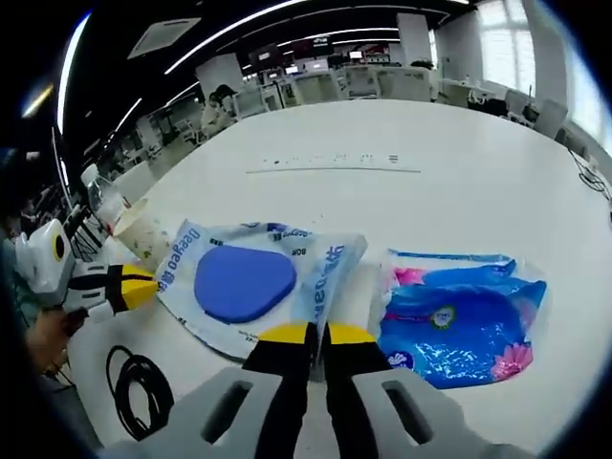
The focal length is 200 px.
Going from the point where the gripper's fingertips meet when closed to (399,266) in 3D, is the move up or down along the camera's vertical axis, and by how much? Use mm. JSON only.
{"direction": "up", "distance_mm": 27}

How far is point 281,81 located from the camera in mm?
2686

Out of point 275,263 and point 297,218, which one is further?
point 297,218

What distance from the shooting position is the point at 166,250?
0.210 metres

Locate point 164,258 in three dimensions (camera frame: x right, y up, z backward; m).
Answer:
(-0.174, -0.030, -0.187)

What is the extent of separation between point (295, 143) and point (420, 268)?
0.350 m

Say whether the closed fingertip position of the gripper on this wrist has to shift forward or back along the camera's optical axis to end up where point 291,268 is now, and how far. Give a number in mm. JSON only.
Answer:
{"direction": "forward", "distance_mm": 34}

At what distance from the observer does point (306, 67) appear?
2.347 m

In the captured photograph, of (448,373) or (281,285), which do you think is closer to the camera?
(448,373)

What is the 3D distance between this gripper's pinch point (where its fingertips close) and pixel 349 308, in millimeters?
19

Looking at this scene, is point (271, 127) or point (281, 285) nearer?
point (281, 285)

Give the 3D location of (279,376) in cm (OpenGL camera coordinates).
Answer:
(-1.2, -5.1, -5.8)

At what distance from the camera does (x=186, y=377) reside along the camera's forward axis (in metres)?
0.113

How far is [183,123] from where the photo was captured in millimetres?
3257

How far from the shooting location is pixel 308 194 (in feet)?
0.830

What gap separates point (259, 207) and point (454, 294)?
0.765 feet

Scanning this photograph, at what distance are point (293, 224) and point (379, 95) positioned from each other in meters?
1.686

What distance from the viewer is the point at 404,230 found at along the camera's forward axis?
7.17 inches

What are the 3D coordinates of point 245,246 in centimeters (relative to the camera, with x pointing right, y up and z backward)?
(-7.1, -1.3, -19.7)

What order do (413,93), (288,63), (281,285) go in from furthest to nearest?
(288,63) → (413,93) → (281,285)

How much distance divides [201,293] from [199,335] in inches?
1.60

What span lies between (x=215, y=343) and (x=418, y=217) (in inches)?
8.70

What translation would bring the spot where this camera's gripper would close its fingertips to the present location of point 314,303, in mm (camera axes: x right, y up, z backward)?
(-12, 10, 5)

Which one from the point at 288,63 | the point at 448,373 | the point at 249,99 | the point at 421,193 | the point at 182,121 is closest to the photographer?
the point at 448,373

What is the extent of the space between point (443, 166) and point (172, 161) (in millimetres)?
5160

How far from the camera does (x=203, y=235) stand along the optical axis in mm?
214

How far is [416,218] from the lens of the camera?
0.622 feet
